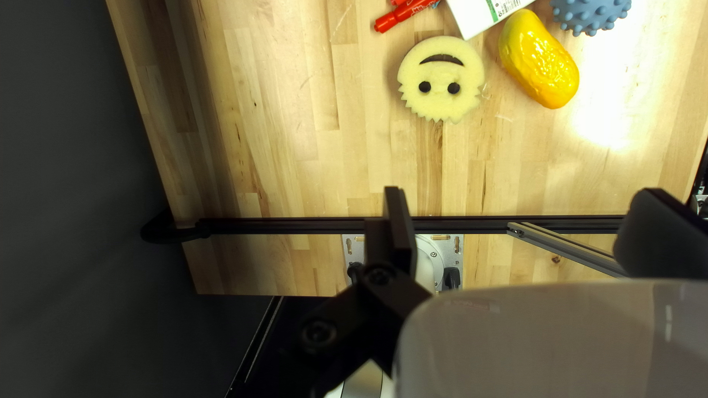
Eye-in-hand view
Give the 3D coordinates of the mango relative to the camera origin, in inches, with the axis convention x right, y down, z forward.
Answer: (8.2, -6.2, 17.2)
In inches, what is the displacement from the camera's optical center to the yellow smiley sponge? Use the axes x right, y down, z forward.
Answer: (4.2, -6.1, 18.4)
